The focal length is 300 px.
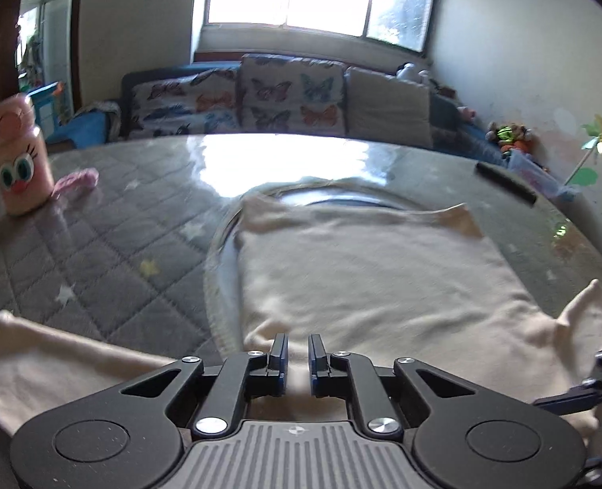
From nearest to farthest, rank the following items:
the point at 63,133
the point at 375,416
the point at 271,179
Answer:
the point at 375,416, the point at 271,179, the point at 63,133

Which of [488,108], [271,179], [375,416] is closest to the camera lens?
[375,416]

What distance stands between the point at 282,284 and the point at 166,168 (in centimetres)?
25.6

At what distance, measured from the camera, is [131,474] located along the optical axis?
0.123 ft

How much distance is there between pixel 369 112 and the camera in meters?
1.691

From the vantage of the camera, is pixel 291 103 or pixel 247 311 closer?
pixel 247 311

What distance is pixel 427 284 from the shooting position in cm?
24.5

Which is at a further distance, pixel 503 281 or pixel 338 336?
pixel 503 281

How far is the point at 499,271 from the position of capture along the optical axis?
271mm

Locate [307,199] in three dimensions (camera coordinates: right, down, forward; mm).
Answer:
(7, -52, 337)

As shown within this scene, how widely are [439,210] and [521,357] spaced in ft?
0.692

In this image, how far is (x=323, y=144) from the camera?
1.648 ft

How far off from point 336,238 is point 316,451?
0.239 meters

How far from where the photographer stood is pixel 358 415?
0.066m

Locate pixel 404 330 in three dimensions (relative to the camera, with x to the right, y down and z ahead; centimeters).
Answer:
(7.6, 6.2, 20.0)

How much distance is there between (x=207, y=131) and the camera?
1.384 meters

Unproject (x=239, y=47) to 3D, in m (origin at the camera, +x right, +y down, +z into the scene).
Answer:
(-0.484, -1.605, 1.966)

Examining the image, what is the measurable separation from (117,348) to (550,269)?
0.489 metres

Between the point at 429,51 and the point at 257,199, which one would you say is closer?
the point at 257,199

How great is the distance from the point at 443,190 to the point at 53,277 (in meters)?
0.512

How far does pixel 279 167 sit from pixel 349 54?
2418mm

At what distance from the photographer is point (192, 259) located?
233 mm

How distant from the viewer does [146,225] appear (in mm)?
261
